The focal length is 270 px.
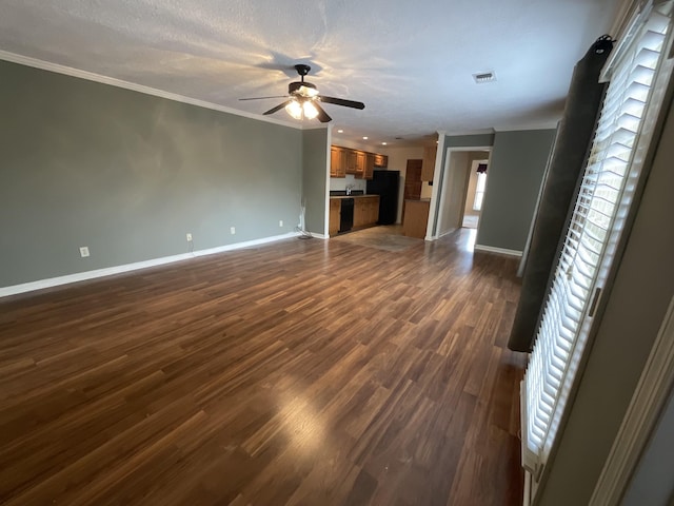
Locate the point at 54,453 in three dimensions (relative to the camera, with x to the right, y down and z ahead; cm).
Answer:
(-143, 102, 135)

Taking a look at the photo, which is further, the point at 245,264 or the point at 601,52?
the point at 245,264

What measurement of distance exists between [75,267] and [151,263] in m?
0.83

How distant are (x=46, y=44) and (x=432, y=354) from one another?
14.2 ft

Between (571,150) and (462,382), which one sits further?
(462,382)

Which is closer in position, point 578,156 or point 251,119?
point 578,156

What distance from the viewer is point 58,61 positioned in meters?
2.77

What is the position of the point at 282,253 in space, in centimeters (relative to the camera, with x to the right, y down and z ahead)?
(-100, 1, 494)

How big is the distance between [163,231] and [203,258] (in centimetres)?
72

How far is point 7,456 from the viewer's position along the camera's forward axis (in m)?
1.33

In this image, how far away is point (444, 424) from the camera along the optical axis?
1583mm

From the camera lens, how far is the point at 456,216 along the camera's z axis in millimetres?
7562

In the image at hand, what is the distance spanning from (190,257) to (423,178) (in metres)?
5.17

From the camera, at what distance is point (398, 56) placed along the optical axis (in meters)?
2.31

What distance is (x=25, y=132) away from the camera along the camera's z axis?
9.23 feet

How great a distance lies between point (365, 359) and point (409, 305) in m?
1.13

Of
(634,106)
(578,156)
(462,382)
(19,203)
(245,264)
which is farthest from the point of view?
(245,264)

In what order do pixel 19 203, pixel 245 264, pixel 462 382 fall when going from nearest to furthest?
pixel 462 382, pixel 19 203, pixel 245 264

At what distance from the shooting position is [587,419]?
2.67 ft

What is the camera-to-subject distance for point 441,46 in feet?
6.98

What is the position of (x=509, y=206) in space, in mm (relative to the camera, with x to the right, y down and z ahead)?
(3343, -910, 5188)

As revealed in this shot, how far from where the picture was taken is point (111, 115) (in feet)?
11.0

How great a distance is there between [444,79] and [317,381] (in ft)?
10.2
